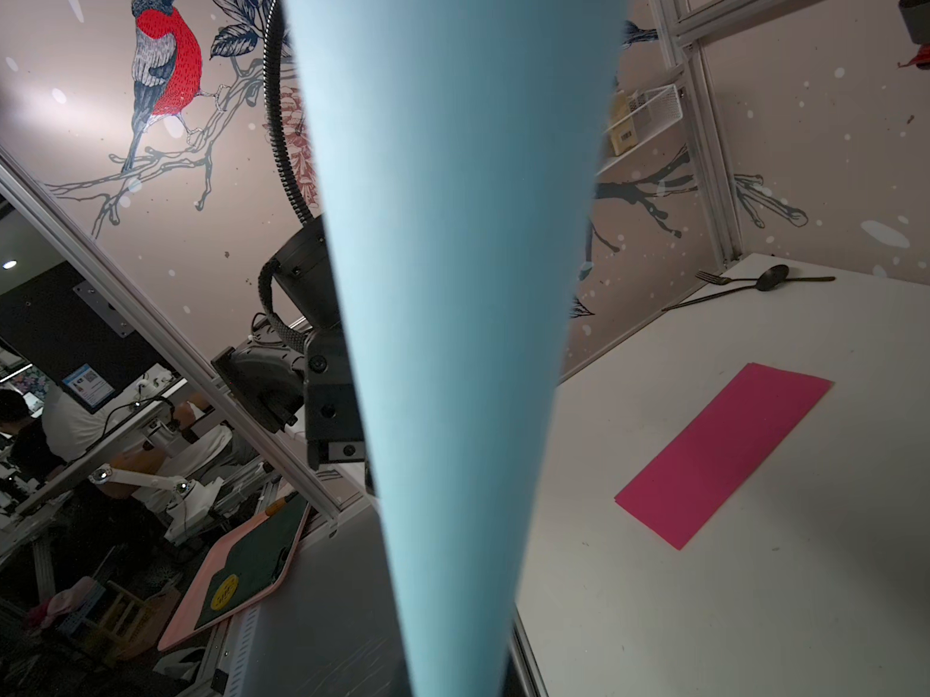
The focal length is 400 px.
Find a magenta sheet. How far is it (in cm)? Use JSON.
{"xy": [719, 449], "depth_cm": 53.7}
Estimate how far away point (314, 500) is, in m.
0.86
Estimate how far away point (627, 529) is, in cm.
52.3
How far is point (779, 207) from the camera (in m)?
0.74
